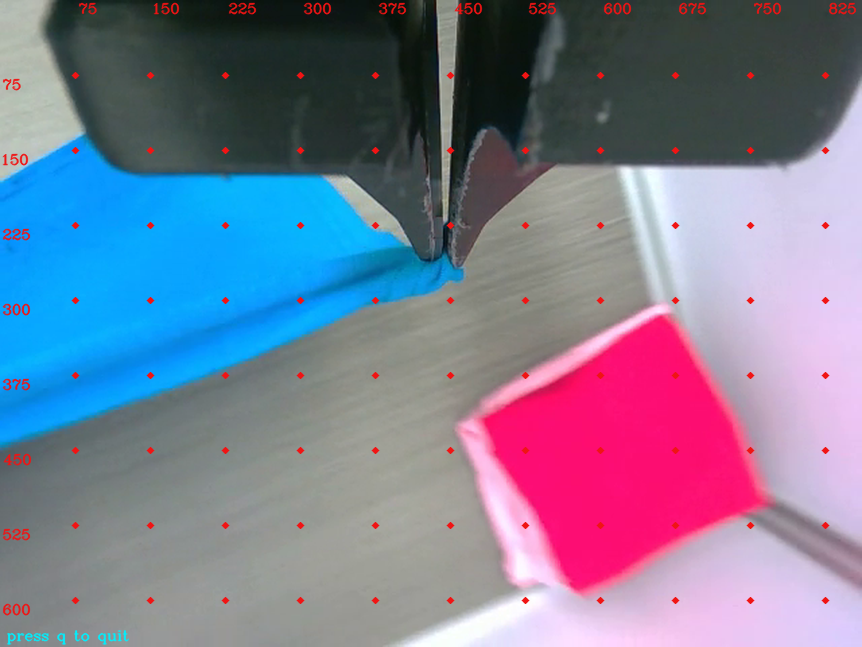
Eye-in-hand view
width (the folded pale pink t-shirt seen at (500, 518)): 0.249 m
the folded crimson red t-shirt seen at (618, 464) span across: 0.249 m
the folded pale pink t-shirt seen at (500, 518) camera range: 0.525 m
